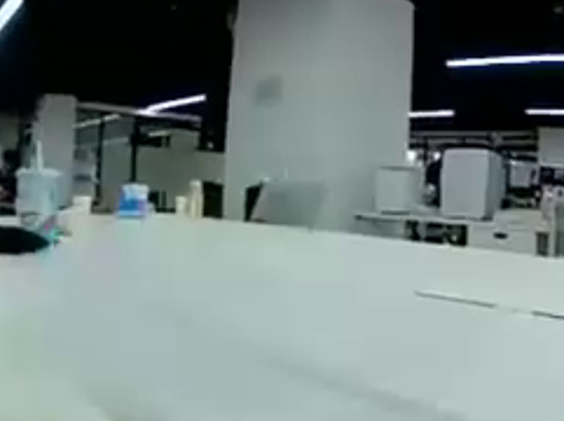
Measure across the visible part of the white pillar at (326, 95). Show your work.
True size ≈ 149.7 cm
Edges: (229, 87), (408, 103)
Size in the image = √((408 - 229)² + (103 - 87)²) = 180 px
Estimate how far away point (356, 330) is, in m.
0.488
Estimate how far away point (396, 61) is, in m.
3.971
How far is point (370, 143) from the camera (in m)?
3.734
